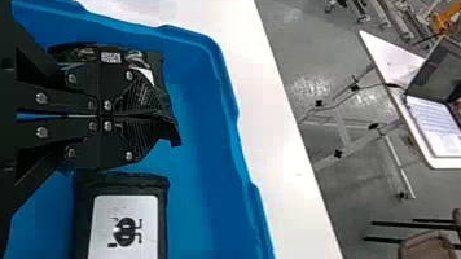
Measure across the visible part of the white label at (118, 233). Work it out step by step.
Real span ≈ 5.5 cm
Edge pixels: (91, 233), (157, 233)
Span in pixels = 157 - 91 = 66 px
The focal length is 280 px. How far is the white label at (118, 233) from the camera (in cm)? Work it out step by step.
Depth = focal length * real span / span in pixels = 280 * 5.5 / 66 = 23.3 cm
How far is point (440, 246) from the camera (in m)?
1.17
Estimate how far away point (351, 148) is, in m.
1.22
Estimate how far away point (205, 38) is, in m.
0.36
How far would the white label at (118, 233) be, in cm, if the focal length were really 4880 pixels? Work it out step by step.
Depth = focal length * real span / span in pixels = 4880 * 5.5 / 66 = 406.7 cm
